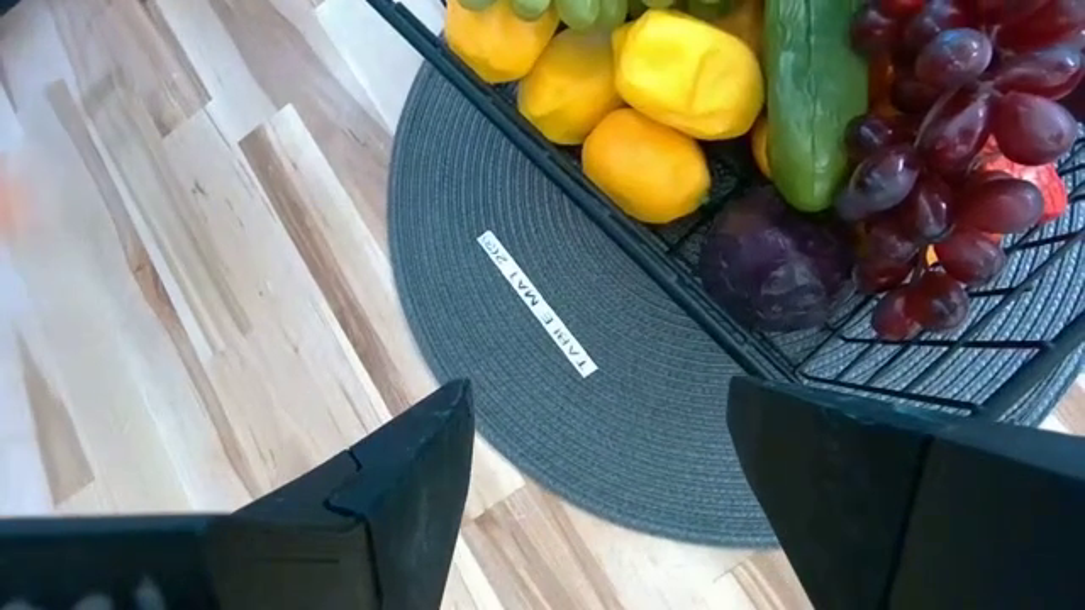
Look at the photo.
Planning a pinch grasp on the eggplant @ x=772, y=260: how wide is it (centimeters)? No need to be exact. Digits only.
6
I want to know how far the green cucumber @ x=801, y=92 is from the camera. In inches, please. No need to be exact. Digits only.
8
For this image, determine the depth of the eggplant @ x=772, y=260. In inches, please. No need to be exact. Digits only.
9
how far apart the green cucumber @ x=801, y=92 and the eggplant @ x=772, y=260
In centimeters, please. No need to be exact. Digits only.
6
